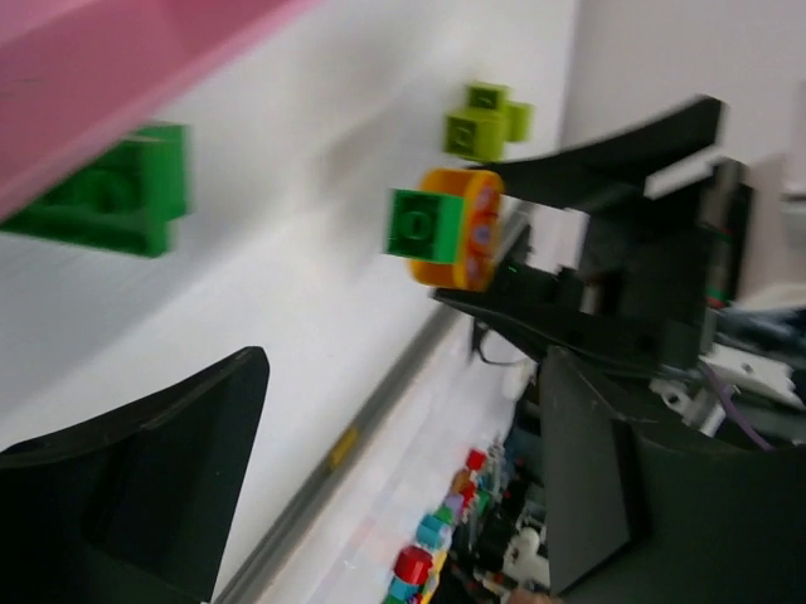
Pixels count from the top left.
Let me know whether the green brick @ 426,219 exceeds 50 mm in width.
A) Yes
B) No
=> B
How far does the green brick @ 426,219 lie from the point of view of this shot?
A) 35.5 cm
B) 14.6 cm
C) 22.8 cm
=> C
